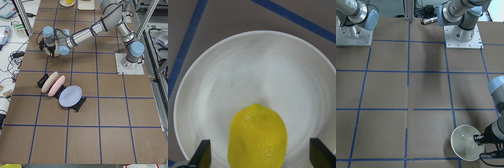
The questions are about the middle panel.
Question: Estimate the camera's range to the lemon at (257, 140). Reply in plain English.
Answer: Seen from the camera, the lemon at (257, 140) lies at a depth of 0.149m.

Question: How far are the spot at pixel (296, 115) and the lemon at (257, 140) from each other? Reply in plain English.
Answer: The direct distance between the spot at pixel (296, 115) and the lemon at (257, 140) works out to 0.084m.

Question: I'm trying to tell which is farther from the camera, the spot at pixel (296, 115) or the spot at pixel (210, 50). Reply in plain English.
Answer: Out of the spot at pixel (296, 115) and the spot at pixel (210, 50), the one further from the camera is the spot at pixel (296, 115).

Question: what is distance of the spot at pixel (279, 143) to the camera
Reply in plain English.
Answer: In this image, the depth of the spot at pixel (279, 143) is roughly 0.153m.

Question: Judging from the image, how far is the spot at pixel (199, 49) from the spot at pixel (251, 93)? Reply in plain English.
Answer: distance from the spot at pixel (199, 49) to the spot at pixel (251, 93) is roughly 0.083m

